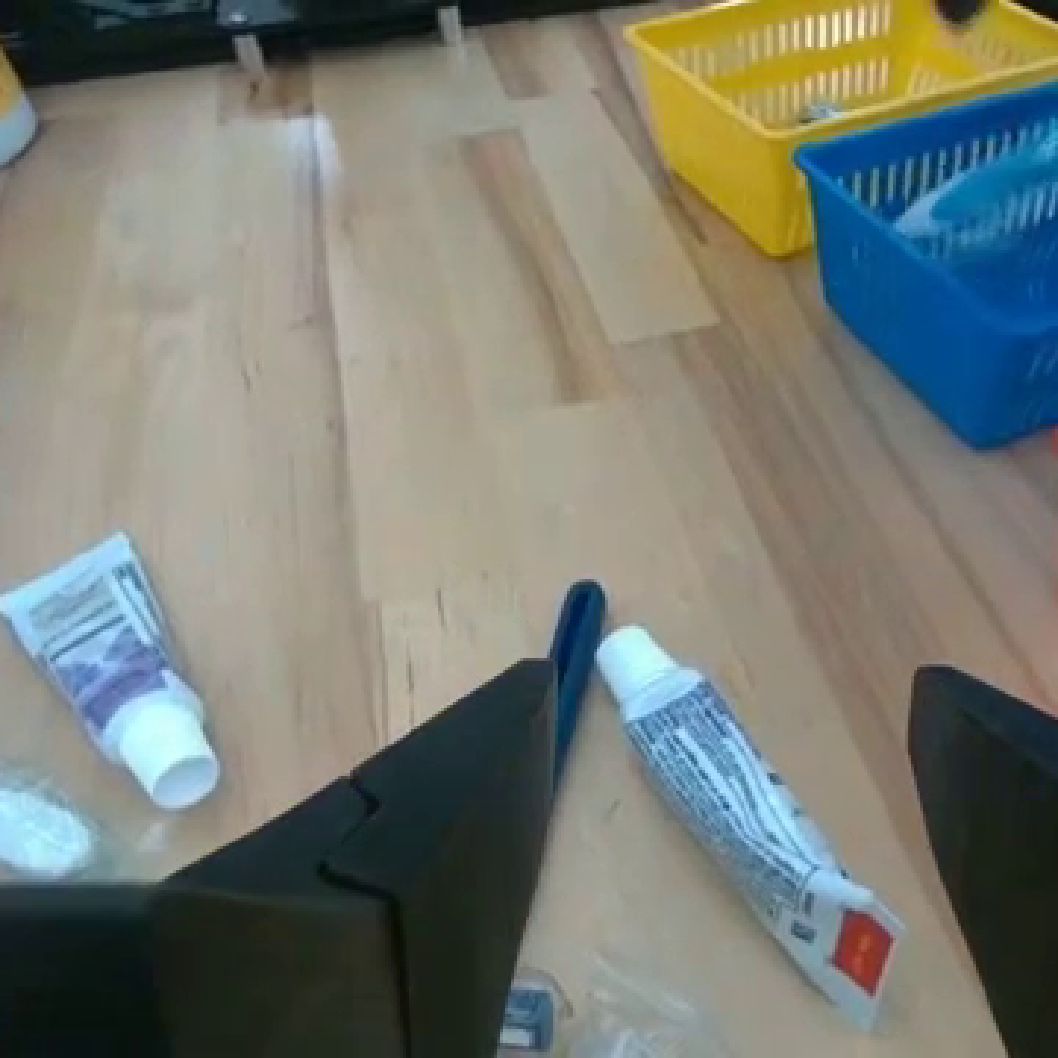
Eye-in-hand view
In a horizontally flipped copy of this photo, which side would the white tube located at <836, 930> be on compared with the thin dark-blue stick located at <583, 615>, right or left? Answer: left
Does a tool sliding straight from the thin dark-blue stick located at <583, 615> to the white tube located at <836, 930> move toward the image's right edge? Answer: yes
